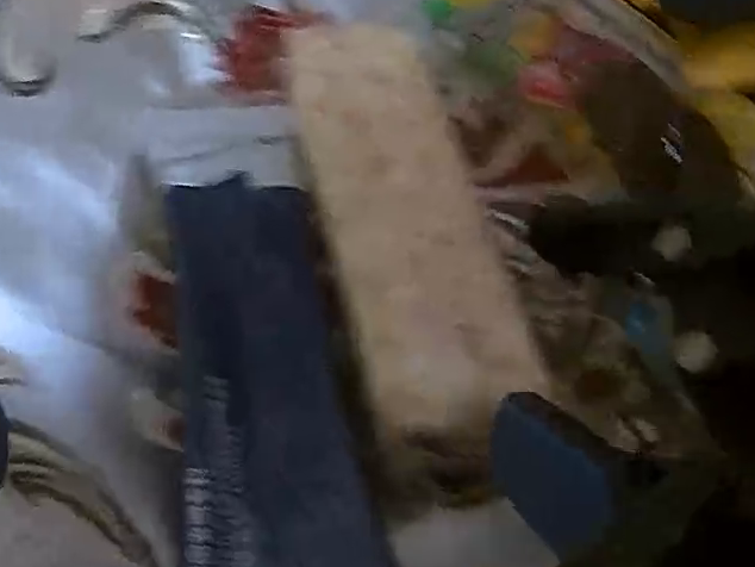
[request] To pick up the rice bar at (x=436, y=322), how wide is it across? [centimeters] A rough figure will do. Leave out the unit.
[reply] 3
